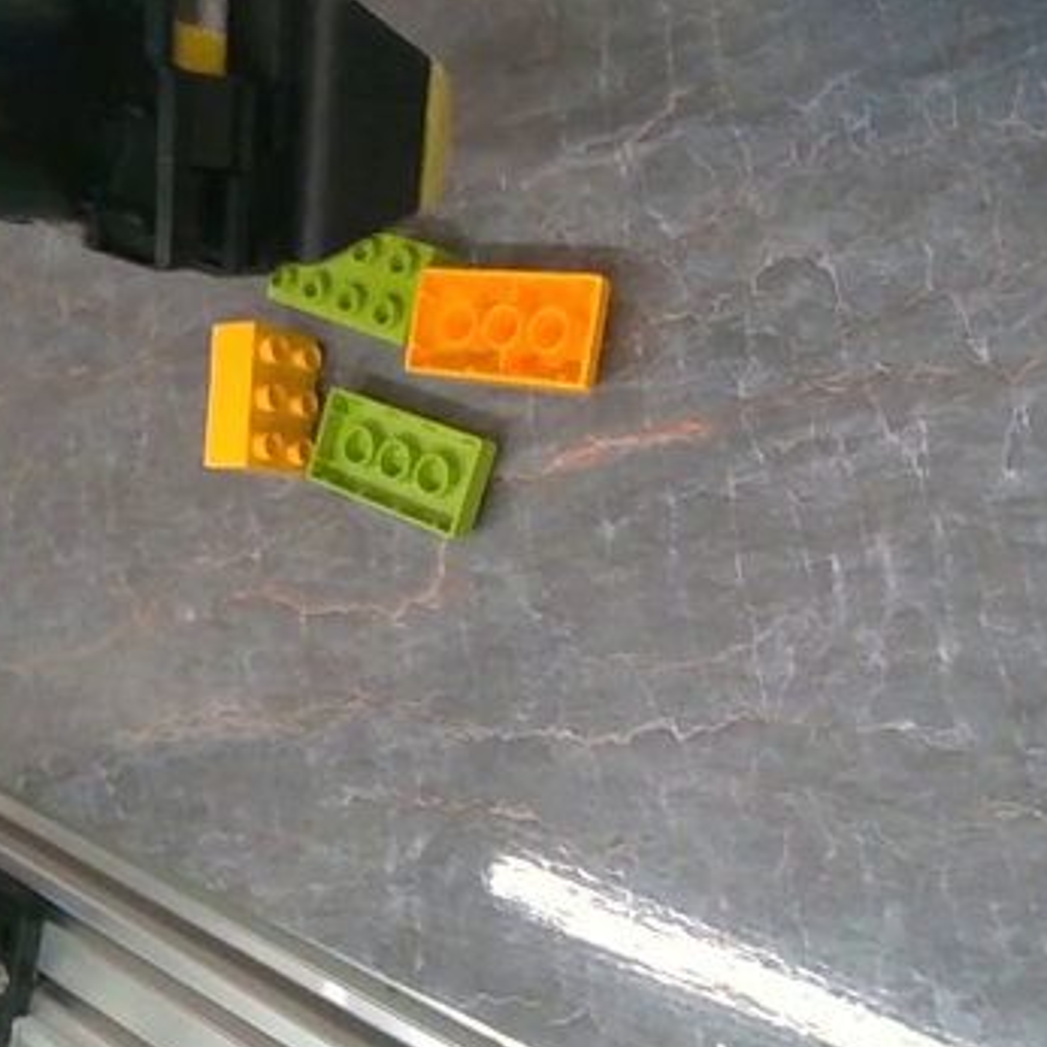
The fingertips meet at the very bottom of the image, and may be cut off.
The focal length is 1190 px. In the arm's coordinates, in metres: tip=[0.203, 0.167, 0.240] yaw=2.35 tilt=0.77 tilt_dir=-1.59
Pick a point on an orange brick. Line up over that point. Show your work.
Orange brick: pixel (509, 328)
Where the gripper would land: (1044, 769)
Gap right in the image ≈ -0.135 m
Gap up in the image ≈ 0.122 m
Image right, in the arm's axes = (cos(yaw), sin(yaw)) = (cos(2.35), sin(2.35)) = (-0.703, 0.711)
Image up, in the arm's axes = (-sin(yaw), cos(yaw)) = (-0.711, -0.703)
Move = gap right × image right + gap up × image up = -0.135 × (-0.703, 0.711) + 0.122 × (-0.711, -0.703) = (0.008, -0.182) m
Target = tip + move = (0.203, 0.167) + (0.008, -0.182) = (0.211, -0.015) m
Length of the move = √(0.008² + (-0.182)²) = 0.182 m
Already lined up (within 0.02 m)? 0.182 ≥ 0.02, so no
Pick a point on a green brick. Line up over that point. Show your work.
Green brick: pixel (422, 470)
Where the gripper would land: (1044, 769)
Gap right in the image ≈ -0.175 m
Gap up in the image ≈ 0.086 m
Image right, in the arm's axes = (cos(yaw), sin(yaw)) = (cos(2.35), sin(2.35)) = (-0.703, 0.711)
Image up, in the arm's axes = (-sin(yaw), cos(yaw)) = (-0.711, -0.703)
Move = gap right × image right + gap up × image up = -0.175 × (-0.703, 0.711) + 0.086 × (-0.711, -0.703) = (0.062, -0.185) m
Target = tip + move = (0.203, 0.167) + (0.062, -0.185) = (0.265, -0.018) m
Length of the move = √(0.062² + (-0.185)²) = 0.195 m
Already lined up (within 0.02 m)? 0.195 ≥ 0.02, so no
